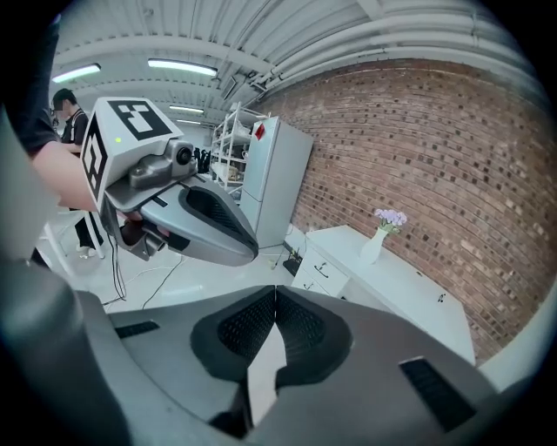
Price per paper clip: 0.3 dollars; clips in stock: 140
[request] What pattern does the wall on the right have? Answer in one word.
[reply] Brick
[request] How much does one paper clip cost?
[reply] One paper clip costs 0.3 dollars.
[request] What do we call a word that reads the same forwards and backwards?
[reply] A word that reads the same both ways is called a palindrome.
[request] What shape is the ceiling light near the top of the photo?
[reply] It is a long, thin rectangle.
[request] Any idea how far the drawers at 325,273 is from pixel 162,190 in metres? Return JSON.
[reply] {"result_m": 0.86}
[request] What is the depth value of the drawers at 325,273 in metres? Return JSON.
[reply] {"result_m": 0.77}
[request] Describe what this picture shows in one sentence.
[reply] A wide-angle view from a gripper shows its jaws at the bottom, another handheld gripper on the left, and a white room with a refrigerator, a cabinet and a vase of flowers.
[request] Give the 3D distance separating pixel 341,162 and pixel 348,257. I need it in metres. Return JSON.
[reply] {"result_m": 1.01}
